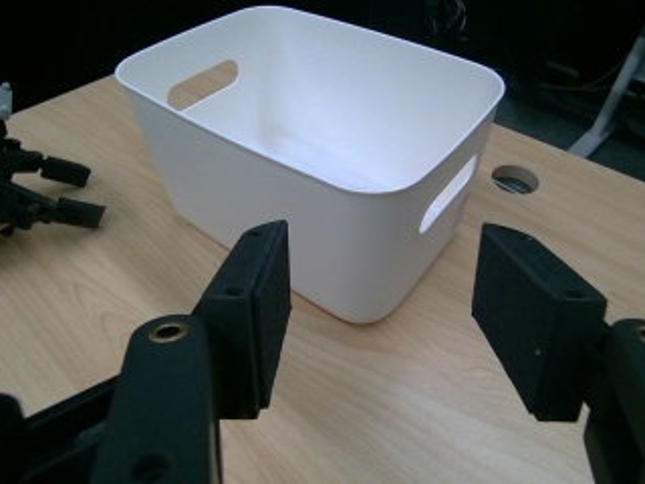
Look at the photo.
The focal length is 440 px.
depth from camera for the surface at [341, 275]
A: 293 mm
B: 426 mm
A: 293 mm
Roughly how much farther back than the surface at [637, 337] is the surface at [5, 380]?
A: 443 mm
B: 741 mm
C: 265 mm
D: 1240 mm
C: 265 mm
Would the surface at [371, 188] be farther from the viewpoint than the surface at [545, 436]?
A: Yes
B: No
A: Yes
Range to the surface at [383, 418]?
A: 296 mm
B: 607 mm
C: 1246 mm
A: 296 mm
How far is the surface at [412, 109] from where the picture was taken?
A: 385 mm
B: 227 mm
A: 385 mm
